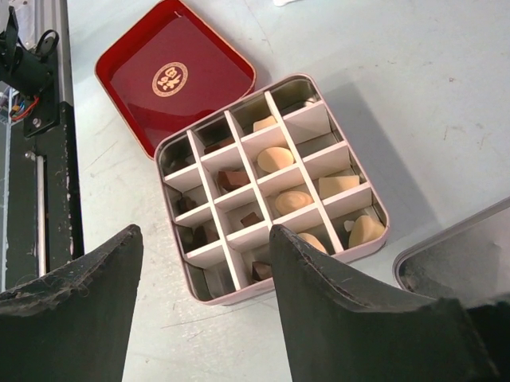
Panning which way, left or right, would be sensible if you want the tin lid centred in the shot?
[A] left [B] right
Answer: A
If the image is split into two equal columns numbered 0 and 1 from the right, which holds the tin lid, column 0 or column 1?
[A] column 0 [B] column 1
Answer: B
